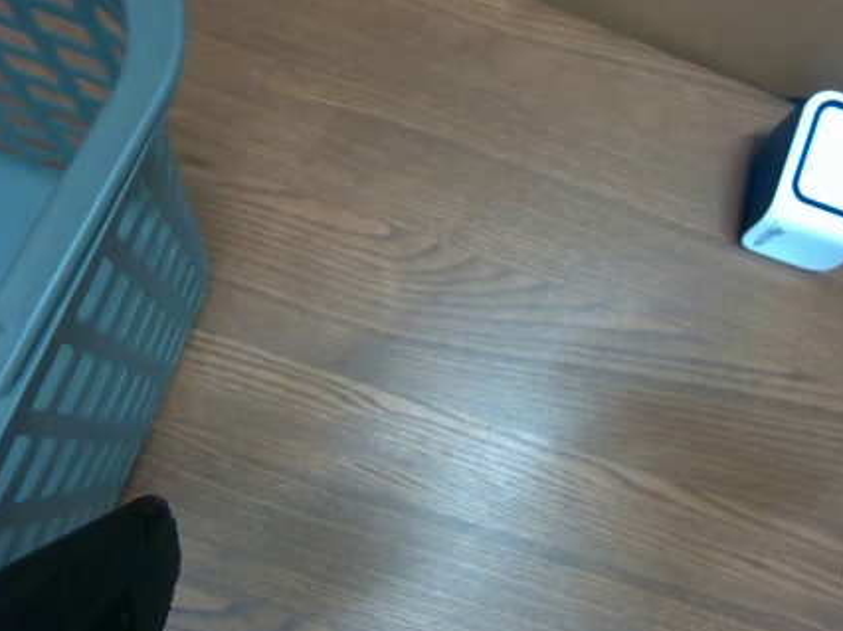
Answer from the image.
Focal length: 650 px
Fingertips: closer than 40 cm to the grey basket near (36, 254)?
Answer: yes
